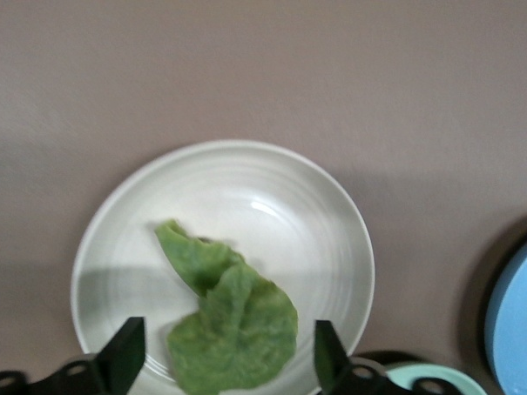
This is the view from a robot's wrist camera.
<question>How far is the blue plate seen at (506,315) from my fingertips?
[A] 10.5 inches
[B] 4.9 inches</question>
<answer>[A]</answer>
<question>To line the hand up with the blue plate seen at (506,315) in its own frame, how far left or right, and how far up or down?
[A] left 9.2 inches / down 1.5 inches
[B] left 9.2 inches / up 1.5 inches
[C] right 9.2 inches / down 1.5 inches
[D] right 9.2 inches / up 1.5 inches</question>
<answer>[C]</answer>
